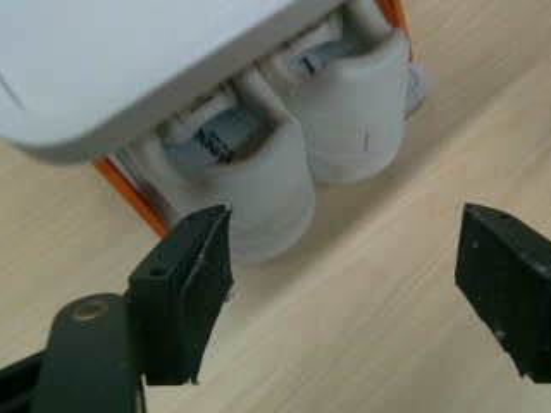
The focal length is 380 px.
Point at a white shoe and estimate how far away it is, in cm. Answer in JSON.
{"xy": [222, 155], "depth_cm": 22.9}
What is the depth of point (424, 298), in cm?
25.5
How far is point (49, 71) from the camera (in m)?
0.11
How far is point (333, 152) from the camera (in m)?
0.22
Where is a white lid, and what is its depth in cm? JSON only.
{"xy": [93, 66], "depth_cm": 11.1}
